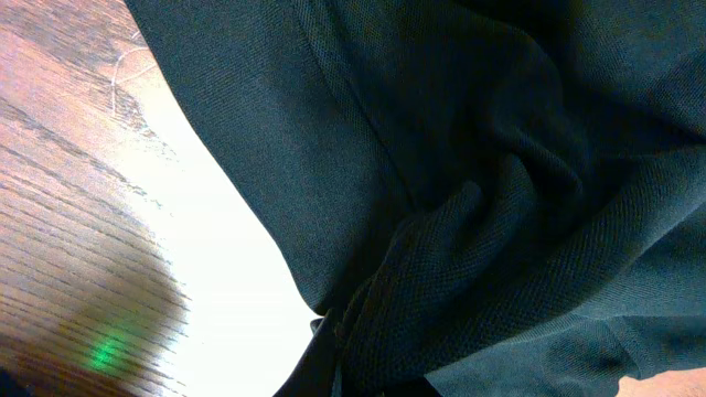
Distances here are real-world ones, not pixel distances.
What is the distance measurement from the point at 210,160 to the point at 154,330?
0.295ft

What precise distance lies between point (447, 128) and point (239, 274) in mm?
114

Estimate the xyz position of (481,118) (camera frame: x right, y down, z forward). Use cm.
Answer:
(4.9, -3.2, 14.0)

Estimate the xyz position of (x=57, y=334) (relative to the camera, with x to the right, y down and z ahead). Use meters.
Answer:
(-0.141, 0.064, 0.167)

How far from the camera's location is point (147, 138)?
5.74 inches

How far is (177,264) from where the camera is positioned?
163 mm

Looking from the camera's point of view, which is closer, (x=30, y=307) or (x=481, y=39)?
(x=481, y=39)

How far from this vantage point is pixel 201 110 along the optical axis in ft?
0.469

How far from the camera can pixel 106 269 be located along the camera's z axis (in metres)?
0.161

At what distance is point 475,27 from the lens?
0.134 m

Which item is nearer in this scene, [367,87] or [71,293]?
[367,87]

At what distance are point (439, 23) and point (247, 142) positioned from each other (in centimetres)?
8.8

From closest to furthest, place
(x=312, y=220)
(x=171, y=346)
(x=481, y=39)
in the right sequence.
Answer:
(x=481, y=39) → (x=312, y=220) → (x=171, y=346)

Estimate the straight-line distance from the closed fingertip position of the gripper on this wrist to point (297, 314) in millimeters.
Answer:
91

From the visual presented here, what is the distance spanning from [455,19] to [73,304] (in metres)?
0.207

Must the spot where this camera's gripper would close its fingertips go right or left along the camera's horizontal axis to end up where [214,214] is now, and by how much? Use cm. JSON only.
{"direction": "left", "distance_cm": 6.2}

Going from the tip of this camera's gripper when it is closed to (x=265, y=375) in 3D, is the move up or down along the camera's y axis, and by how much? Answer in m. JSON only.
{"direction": "down", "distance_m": 0.059}

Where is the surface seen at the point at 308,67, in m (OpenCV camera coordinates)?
(-0.018, -0.051, 0.139)

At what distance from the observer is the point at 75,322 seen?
0.166 meters

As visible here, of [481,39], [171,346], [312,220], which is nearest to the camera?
[481,39]

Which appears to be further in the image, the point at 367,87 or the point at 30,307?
the point at 30,307

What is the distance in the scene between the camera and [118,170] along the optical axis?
0.487 feet

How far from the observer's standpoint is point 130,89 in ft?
0.458

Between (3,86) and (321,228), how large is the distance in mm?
132

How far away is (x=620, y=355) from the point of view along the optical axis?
188mm

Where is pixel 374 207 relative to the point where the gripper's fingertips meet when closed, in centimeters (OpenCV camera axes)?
(0.9, -3.0, 5.9)

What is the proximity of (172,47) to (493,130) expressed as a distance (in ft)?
0.416
